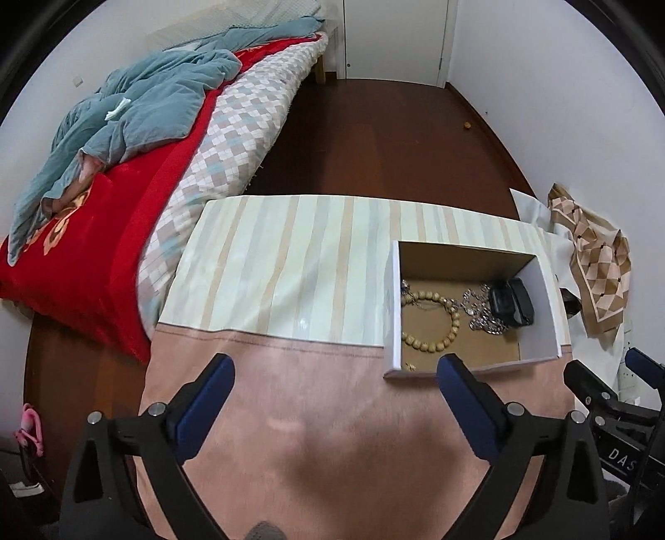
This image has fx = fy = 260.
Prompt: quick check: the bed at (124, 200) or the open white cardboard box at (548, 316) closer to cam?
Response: the open white cardboard box

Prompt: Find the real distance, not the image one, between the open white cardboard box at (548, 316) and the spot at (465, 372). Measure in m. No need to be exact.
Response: 0.20 m

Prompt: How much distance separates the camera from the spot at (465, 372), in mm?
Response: 91 mm

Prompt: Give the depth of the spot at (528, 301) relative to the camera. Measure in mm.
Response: 213 mm

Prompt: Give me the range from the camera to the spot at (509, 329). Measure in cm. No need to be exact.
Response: 26 cm

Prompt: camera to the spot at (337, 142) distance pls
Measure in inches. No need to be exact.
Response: 45 in

